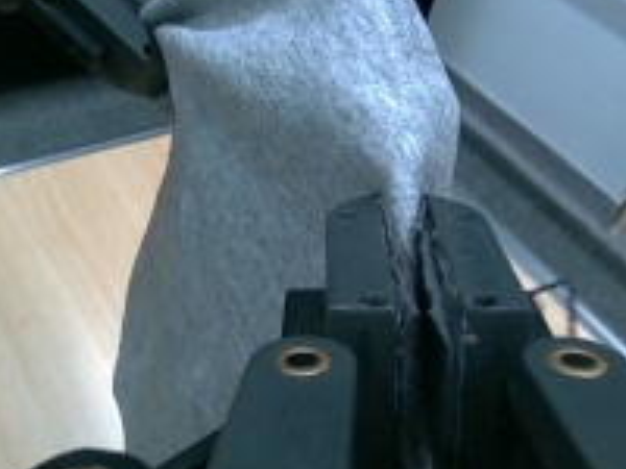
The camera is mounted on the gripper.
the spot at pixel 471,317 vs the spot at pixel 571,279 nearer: the spot at pixel 471,317
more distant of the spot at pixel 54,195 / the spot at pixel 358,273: the spot at pixel 54,195
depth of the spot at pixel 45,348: 19.8in
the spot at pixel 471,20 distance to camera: 69.5in
